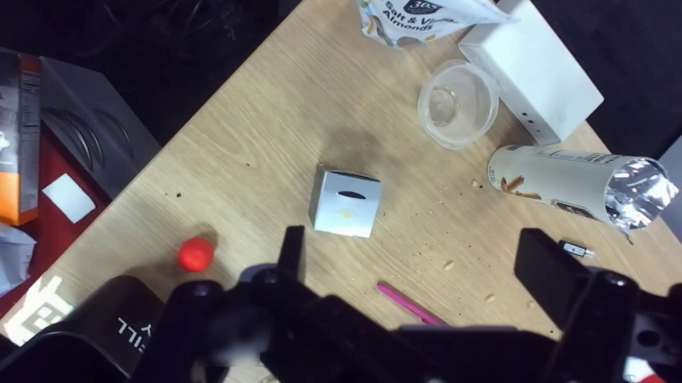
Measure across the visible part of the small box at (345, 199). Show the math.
Actual span ≈ 7.1 cm
Edges: (338, 233), (351, 172)
Span in pixels = √((351 − 338)² + (233 − 172)²) = 62 px
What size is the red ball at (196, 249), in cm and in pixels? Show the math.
Actual span ≈ 4.1 cm
Edges: (196, 237), (196, 272)
Span in pixels = 272 − 237 = 35 px
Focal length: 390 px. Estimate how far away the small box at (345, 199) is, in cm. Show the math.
Distance = focal length × actual span ÷ span in pixels = 390 × 7.1 ÷ 62 = 44.7 cm
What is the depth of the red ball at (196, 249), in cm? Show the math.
Distance = focal length × actual span ÷ span in pixels = 390 × 4.1 ÷ 35 = 45.7 cm
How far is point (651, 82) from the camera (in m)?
1.527
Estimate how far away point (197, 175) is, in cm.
47.8
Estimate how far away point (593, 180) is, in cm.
37.5
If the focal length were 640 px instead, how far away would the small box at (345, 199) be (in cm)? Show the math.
Distance = focal length × actual span ÷ span in pixels = 640 × 7.1 ÷ 62 = 73.3 cm
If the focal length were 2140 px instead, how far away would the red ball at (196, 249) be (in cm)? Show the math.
Distance = focal length × actual span ÷ span in pixels = 2140 × 4.1 ÷ 35 = 250.7 cm
